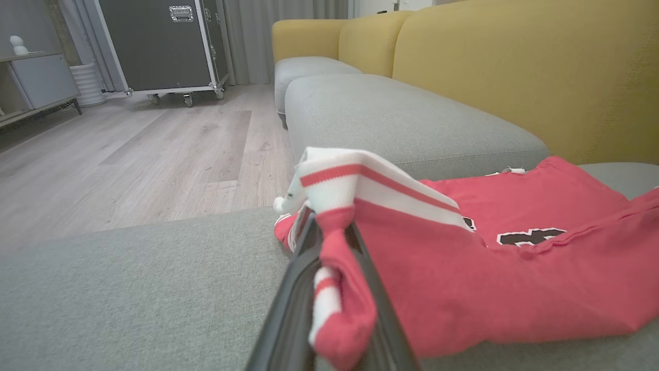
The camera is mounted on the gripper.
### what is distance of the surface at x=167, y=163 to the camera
122.4cm.

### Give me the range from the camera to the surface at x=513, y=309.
13.6cm.

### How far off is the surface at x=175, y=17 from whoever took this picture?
179.3cm.

